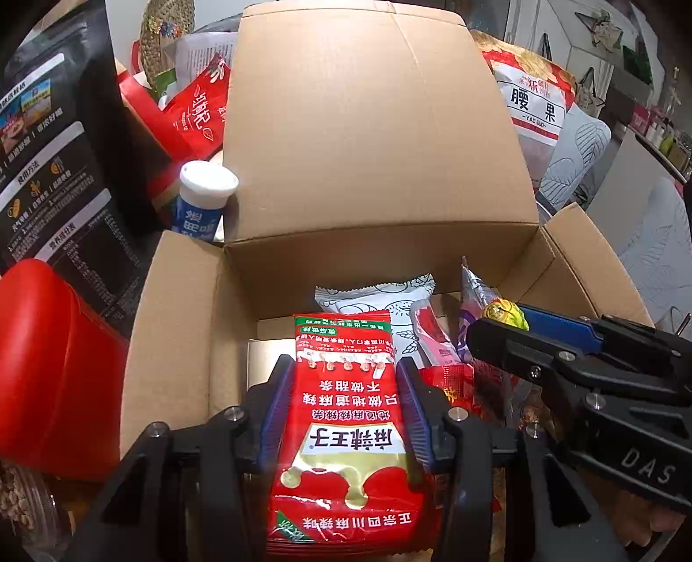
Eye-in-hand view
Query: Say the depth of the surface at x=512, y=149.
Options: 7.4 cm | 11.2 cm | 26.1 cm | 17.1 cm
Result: 17.1 cm
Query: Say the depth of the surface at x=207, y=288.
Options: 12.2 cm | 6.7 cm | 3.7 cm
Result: 12.2 cm
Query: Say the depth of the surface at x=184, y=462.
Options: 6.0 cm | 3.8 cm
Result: 6.0 cm
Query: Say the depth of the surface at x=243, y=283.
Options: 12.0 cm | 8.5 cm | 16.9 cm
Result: 16.9 cm
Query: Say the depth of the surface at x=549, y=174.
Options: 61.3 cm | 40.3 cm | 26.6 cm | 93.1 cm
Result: 40.3 cm
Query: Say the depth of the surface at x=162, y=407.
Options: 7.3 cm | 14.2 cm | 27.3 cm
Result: 7.3 cm
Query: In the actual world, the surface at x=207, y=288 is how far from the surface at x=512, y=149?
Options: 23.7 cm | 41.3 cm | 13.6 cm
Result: 23.7 cm
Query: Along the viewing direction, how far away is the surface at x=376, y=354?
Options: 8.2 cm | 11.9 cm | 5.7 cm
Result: 11.9 cm
